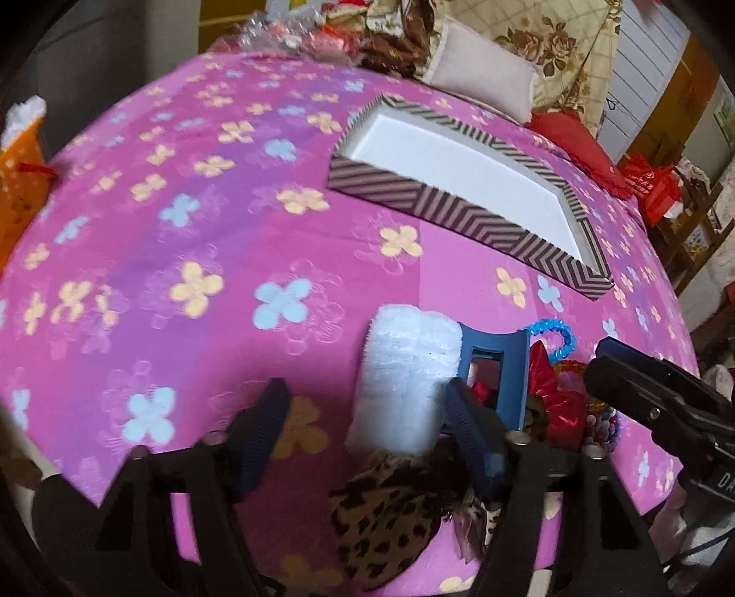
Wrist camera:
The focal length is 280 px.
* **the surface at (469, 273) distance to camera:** 0.22 metres.
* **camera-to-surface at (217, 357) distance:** 0.14 metres.
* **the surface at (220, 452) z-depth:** 0.06 metres.
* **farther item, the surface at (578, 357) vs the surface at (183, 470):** The surface at (578, 357).
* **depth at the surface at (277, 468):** 0.12 metres.
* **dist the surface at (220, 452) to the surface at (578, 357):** 0.28 metres.
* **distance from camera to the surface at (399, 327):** 0.14 metres.
